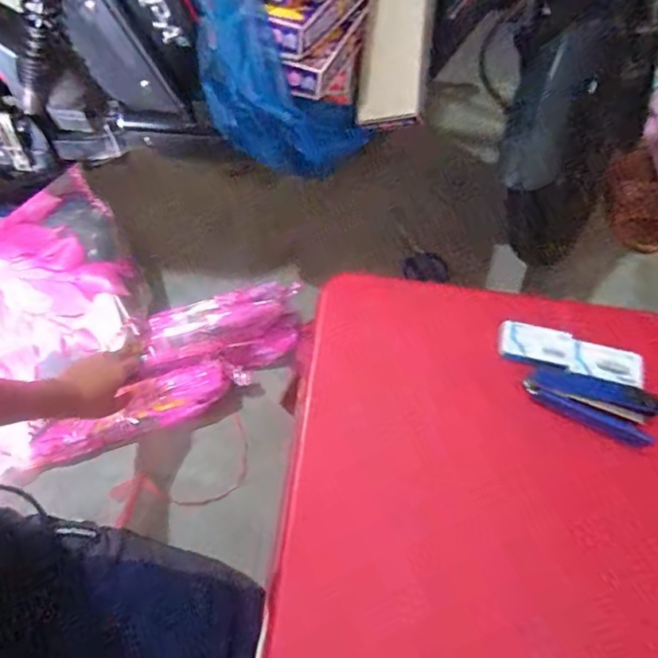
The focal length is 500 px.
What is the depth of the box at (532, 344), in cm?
41.4
